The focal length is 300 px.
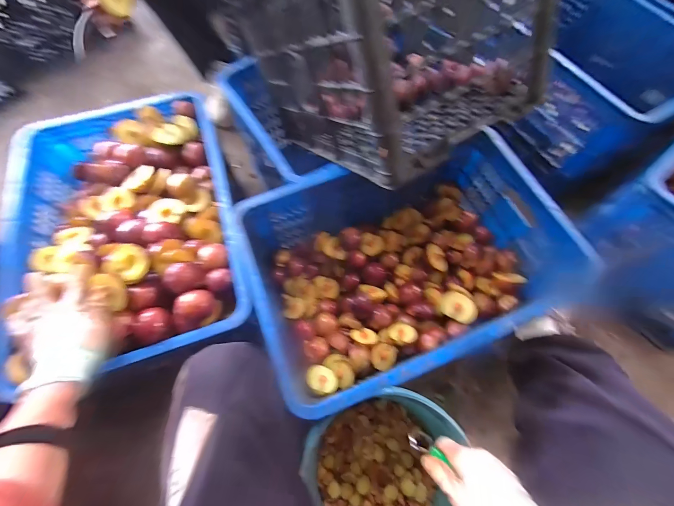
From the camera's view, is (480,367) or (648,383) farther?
(648,383)

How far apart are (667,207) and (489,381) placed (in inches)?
18.98

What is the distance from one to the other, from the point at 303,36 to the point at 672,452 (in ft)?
2.234

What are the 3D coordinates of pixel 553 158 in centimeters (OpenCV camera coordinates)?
(58.5, -25.6, 80.4)

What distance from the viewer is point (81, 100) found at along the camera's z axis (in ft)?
3.215

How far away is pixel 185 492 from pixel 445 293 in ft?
1.675

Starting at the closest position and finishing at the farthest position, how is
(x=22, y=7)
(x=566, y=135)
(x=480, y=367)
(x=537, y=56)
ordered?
(x=537, y=56) → (x=480, y=367) → (x=566, y=135) → (x=22, y=7)

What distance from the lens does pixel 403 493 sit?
21.06 inches

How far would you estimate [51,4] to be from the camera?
1099mm

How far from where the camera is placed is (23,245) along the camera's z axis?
545mm

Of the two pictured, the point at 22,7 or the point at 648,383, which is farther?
the point at 22,7

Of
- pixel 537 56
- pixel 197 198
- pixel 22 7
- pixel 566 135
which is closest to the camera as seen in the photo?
pixel 537 56

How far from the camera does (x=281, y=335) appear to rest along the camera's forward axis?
57.7 centimetres

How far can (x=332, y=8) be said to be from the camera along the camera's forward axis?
348mm

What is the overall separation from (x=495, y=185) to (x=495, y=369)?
1.312 feet

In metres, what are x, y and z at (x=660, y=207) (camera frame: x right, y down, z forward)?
(0.630, -0.089, 0.579)

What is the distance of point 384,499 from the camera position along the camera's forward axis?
1.761 feet

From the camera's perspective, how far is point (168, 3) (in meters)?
0.709

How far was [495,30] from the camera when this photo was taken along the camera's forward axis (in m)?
0.390

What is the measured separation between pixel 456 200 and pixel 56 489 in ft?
2.639

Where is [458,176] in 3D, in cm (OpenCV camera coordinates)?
(29.2, -18.3, 71.4)

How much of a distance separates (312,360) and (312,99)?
19.04 inches

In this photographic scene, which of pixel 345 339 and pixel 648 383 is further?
pixel 648 383
